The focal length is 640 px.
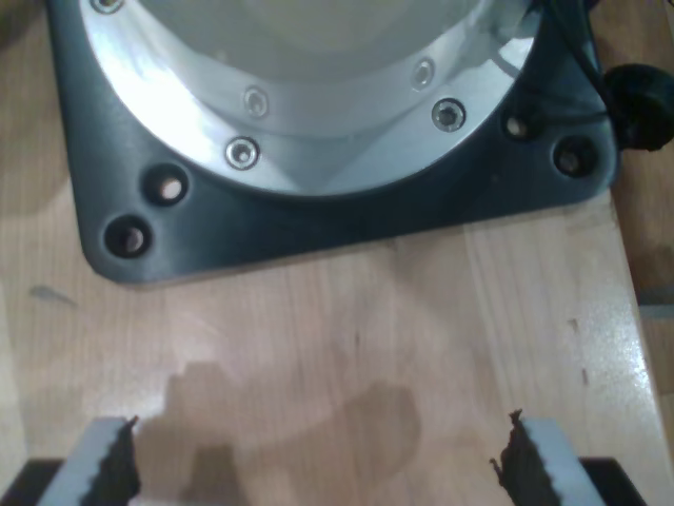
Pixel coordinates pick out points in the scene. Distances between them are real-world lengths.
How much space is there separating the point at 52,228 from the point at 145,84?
0.048 m

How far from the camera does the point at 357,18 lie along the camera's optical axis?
0.274 feet

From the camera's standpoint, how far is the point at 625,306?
17.8cm

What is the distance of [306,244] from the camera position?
17.4 centimetres

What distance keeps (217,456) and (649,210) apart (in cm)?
13.8

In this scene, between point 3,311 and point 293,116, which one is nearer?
point 293,116

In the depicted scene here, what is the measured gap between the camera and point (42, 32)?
182 mm

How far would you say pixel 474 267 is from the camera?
17.8cm

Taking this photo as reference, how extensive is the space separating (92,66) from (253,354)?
89mm

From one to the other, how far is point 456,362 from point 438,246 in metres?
0.032

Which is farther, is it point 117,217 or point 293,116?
point 117,217

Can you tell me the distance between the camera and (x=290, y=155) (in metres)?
0.149

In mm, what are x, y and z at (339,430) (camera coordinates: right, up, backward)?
(0, -47, -174)

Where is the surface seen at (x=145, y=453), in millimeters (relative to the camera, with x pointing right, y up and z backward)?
(-51, -52, -173)

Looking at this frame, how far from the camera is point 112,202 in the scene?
0.565 feet

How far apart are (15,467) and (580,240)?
16.5 centimetres

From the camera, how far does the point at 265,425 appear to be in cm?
17.4

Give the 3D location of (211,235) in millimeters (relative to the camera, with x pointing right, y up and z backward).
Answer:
(-34, 6, -173)

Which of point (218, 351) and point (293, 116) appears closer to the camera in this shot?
point (293, 116)

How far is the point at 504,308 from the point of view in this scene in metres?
0.178

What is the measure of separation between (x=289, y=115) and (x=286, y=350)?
0.076m
